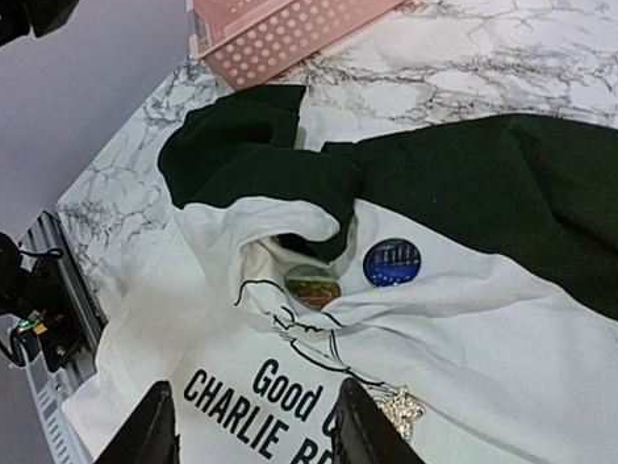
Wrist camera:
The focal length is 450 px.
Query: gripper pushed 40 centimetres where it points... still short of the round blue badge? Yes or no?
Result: no
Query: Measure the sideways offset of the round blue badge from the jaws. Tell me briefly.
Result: 10.6 centimetres to the right.
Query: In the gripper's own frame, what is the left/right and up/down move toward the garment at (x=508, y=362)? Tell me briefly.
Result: Go 16.0 centimetres to the right and 11.7 centimetres down.
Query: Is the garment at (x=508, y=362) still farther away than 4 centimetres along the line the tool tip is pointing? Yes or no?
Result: yes
